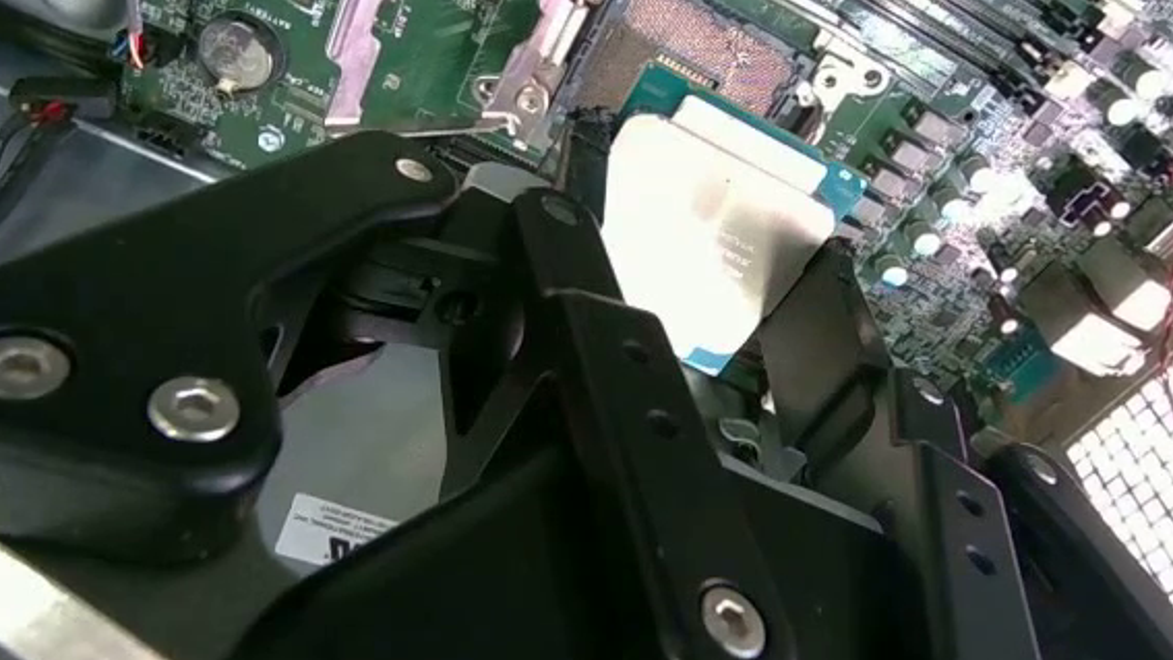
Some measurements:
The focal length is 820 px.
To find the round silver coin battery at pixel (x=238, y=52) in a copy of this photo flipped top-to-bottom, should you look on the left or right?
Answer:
Left
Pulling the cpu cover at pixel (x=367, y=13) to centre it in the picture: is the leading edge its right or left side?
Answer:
Right
